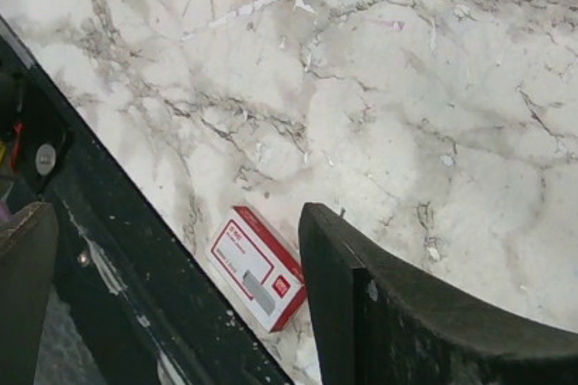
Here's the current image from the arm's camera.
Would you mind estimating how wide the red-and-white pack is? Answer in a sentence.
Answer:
For the red-and-white pack, the width is 42 mm.
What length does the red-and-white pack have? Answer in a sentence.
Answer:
The physical length of the red-and-white pack comes to roughly 66 mm.
